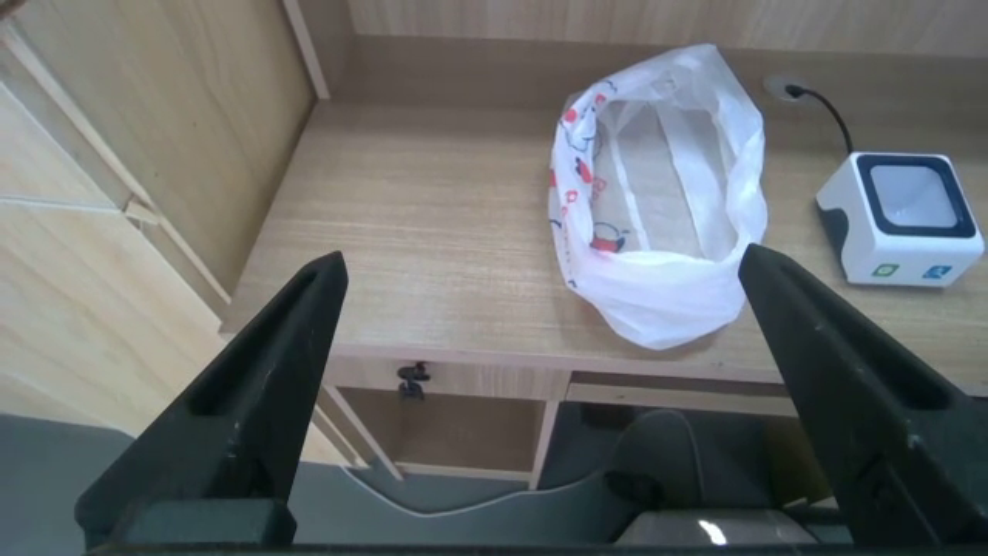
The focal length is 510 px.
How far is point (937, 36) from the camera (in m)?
0.663
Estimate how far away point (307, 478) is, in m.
1.082
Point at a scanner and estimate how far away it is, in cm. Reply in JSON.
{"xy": [899, 216], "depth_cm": 44.8}
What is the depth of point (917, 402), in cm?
8.3
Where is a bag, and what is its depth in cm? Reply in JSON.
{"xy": [664, 184], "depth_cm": 54.3}
